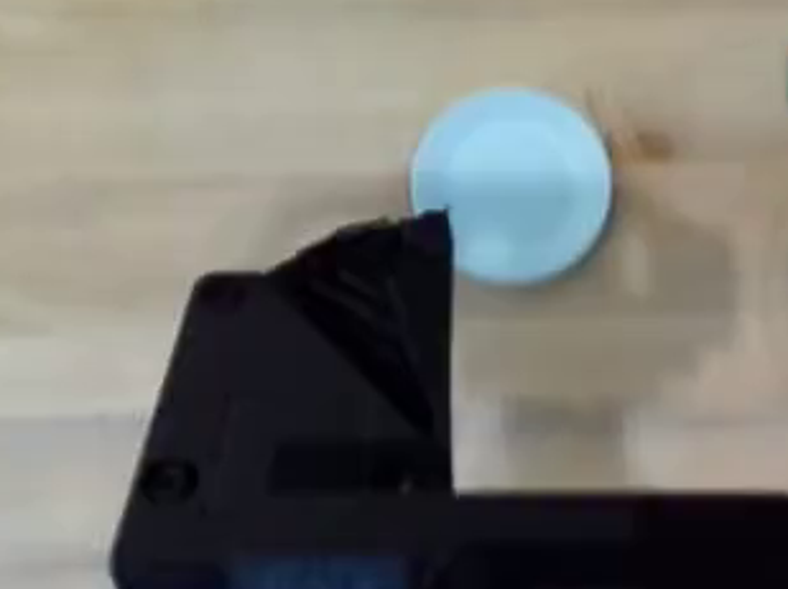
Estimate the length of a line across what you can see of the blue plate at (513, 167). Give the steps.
Physical size ≈ 11.3 cm
Edges: (457, 105), (574, 263)
Size in pixels = √((574 - 457)² + (263 - 105)²) = 197 px
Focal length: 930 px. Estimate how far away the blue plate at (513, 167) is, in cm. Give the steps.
Depth = focal length × physical size / size in pixels = 930 × 11.3 / 197 = 53.3 cm
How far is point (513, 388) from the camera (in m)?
0.533
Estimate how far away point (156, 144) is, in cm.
55.1
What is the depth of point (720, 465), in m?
0.527
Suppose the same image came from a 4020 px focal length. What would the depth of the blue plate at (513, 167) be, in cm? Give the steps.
Depth = focal length × physical size / size in pixels = 4020 × 11.3 / 197 = 230.6 cm
